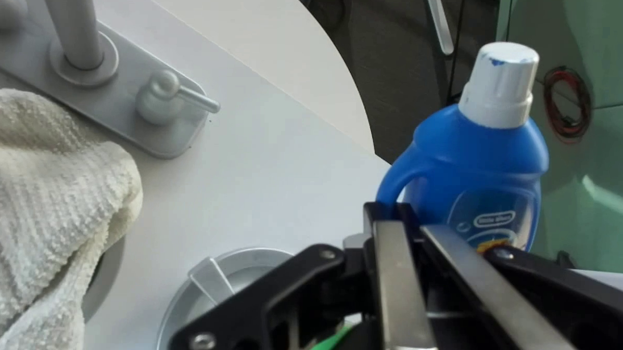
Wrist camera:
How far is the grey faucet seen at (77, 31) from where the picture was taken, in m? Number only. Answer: 0.195
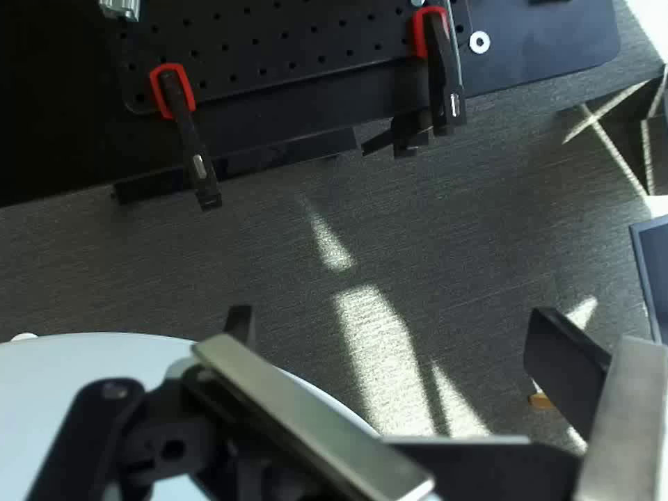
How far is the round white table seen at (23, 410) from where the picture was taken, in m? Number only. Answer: 0.521
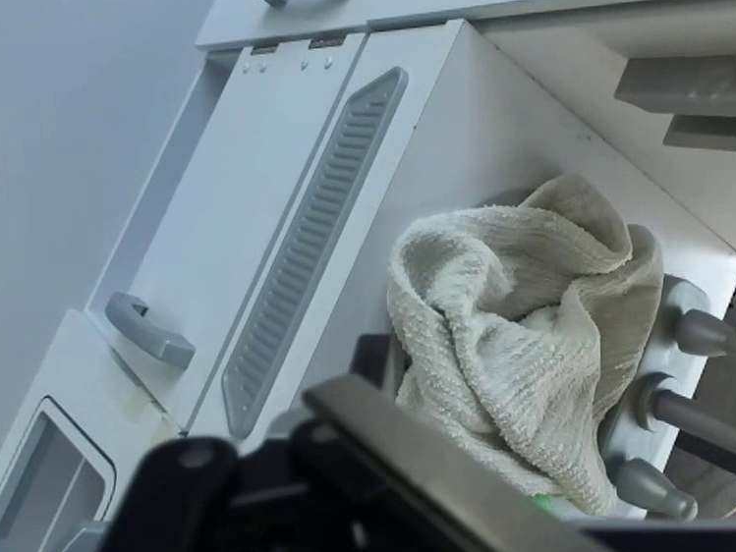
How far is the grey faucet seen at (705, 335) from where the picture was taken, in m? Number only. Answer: 0.417
